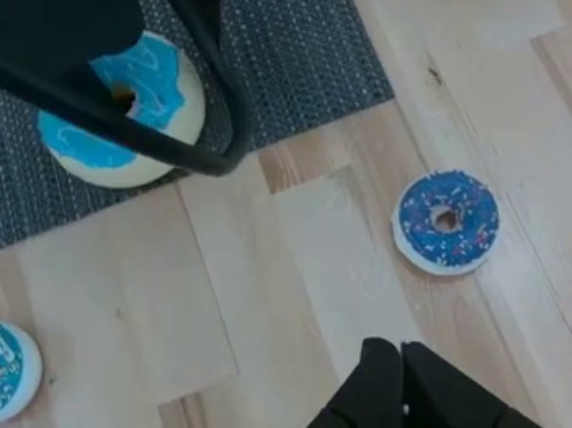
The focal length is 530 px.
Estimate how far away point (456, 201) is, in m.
0.244
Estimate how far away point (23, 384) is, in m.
0.251
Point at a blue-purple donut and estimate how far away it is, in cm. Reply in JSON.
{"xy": [446, 250], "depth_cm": 24.0}
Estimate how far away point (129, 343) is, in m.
0.263
